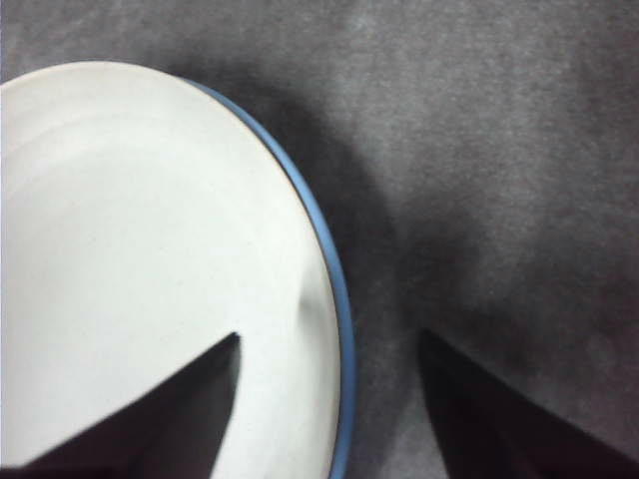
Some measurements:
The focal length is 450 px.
Operator: Guess how far the white plate at x=149, y=248 is from the lens. Answer in centimeters. Round it. Leave out the unit.
Robot: 17
Operator: Quick one: depth of pixel x=283, y=265? Answer in centimeters. Round it. Leave out the unit.
Robot: 14
Operator: Guess how far pixel x=285, y=366 is from the lens. Answer in centimeters. Round it. Leave out the unit.
Robot: 14
Operator: Determine whether pixel x=324, y=258 is positioned at a distance of less than 6.1 cm from the camera. Yes or no?
Robot: No
Operator: Which lies at the greater depth: pixel x=145, y=286 or pixel x=369, y=276?
Robot: pixel x=145, y=286
Operator: What distance is pixel x=404, y=343 from the camera at? Answer in centimeters. Round it. Leave out the unit.
Robot: 14
Operator: Say the depth of pixel x=381, y=297. Answer in centimeters. Round it. Leave out the unit.
Robot: 14
